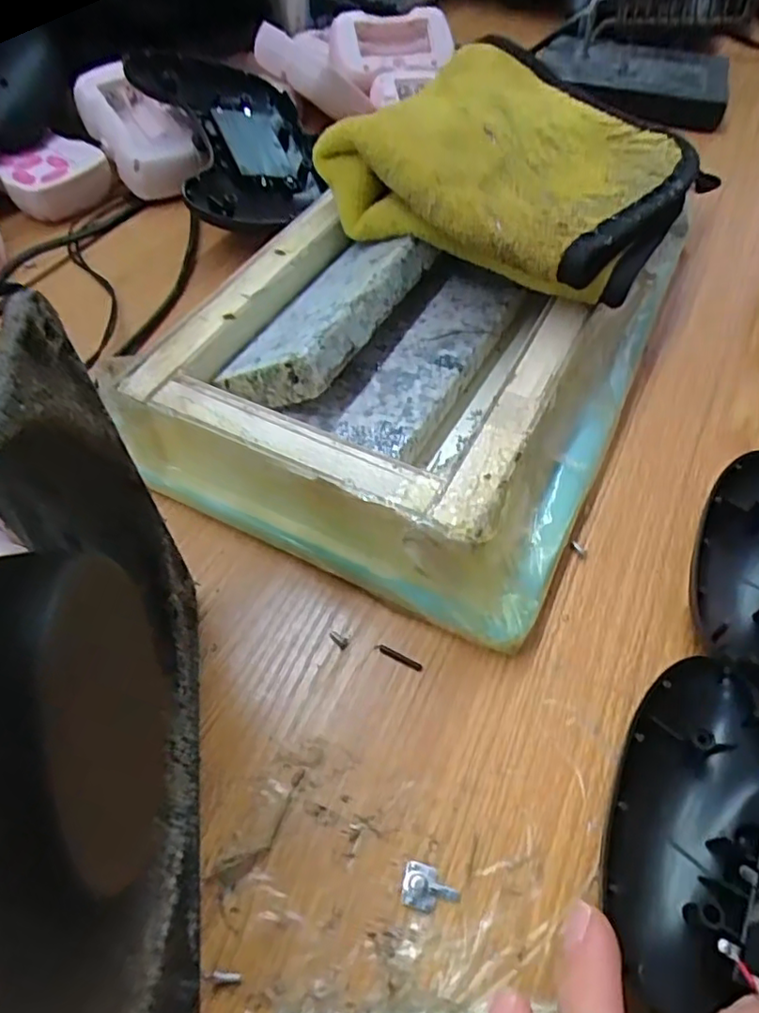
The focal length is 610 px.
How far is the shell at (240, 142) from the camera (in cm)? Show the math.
Endpoints: (183, 54), (266, 229)
Real size ~ 10.9 cm
Apparent size = sqrt((266 - 183)**2 + (229 - 54)**2) = 194 px
Distance = focal length * real size / apparent size = 610 * 10.9 / 194 = 34.3 cm
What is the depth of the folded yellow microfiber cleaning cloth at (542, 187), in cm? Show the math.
Endpoints: (321, 133), (625, 301)
Real size ~ 15.4 cm
Apparent size = sqrt((625 - 321)**2 + (301 - 133)**2) = 347 px
Distance = focal length * real size / apparent size = 610 * 15.4 / 347 = 27.1 cm
